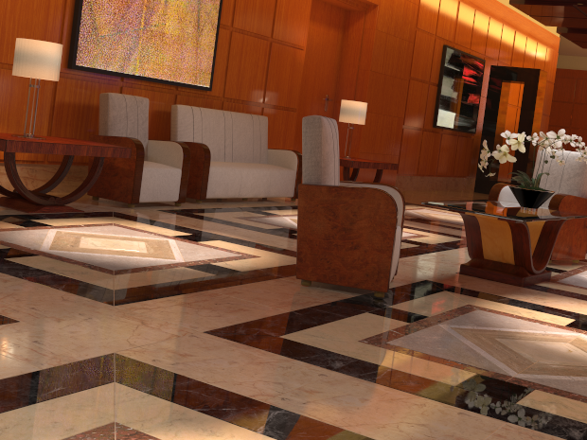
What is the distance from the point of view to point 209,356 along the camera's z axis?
126 inches

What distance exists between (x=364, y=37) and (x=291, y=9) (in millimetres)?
1997

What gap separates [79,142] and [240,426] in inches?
182

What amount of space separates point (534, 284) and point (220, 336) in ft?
10.0

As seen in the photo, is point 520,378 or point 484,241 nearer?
point 520,378

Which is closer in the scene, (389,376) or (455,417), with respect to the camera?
(455,417)

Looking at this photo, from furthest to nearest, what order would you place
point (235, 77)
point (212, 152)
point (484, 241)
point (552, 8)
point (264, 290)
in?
point (552, 8) > point (235, 77) > point (212, 152) > point (484, 241) > point (264, 290)

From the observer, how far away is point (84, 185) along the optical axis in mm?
6734

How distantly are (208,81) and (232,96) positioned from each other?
0.54 metres

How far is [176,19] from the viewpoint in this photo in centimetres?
853

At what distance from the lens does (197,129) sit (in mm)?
8659

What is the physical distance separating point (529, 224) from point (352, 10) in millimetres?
6670

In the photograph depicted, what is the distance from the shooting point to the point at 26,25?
279 inches

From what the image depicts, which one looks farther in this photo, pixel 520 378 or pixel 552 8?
pixel 552 8

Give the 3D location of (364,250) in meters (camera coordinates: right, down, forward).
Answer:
(0.39, 0.17, 4.63)

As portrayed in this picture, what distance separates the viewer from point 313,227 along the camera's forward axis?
4.67 metres

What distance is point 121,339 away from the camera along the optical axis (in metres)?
3.30

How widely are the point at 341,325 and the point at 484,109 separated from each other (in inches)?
526

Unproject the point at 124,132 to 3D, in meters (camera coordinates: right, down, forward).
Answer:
(-1.52, -0.79, 7.59)

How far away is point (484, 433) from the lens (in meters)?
2.70

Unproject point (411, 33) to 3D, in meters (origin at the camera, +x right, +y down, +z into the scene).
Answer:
(1.84, -2.91, 12.88)

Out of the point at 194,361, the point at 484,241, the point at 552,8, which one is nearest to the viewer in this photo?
the point at 194,361

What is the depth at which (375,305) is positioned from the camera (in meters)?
4.48
